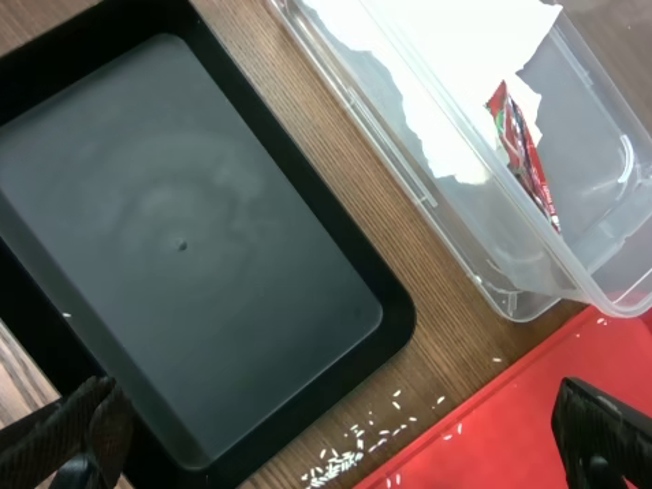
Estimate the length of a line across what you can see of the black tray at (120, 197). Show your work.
True span: about 29.1 cm
Opposite edges: (12, 54), (297, 433)
Span in the image = sqrt((297 - 12)^2 + (433 - 54)^2) = 474 px
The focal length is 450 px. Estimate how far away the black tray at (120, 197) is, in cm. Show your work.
Depth = focal length * true span / span in the image = 450 * 29.1 / 474 = 27.6 cm
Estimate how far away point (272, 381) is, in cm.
29.2
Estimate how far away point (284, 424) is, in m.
0.29
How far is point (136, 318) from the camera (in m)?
0.28
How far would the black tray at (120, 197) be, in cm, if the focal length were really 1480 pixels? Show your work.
Depth = focal length * true span / span in the image = 1480 * 29.1 / 474 = 90.9 cm
